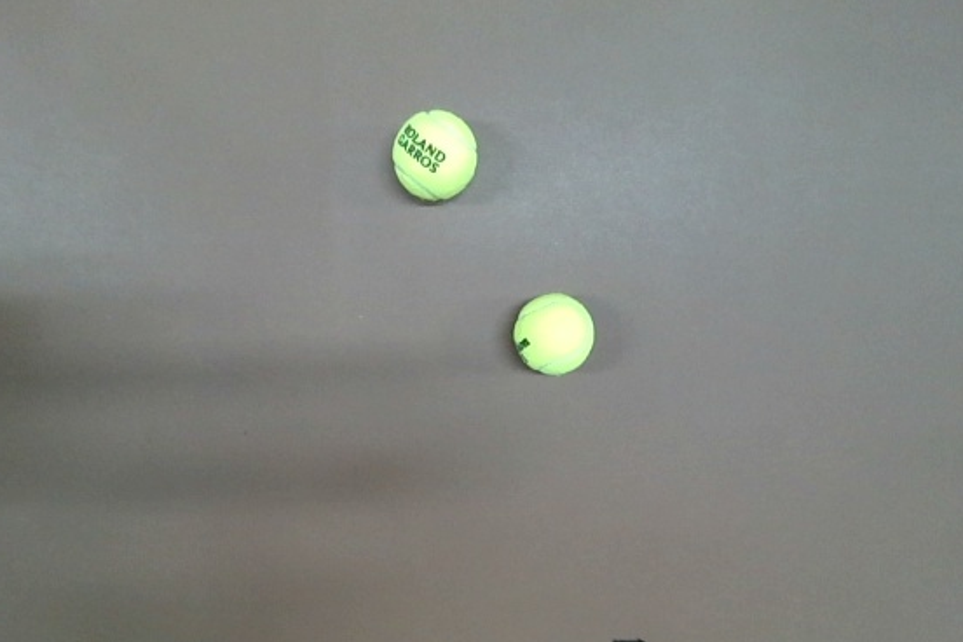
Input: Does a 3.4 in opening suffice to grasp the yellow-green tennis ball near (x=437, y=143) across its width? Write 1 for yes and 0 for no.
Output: 1
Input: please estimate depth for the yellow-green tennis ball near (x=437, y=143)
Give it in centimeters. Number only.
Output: 51.6
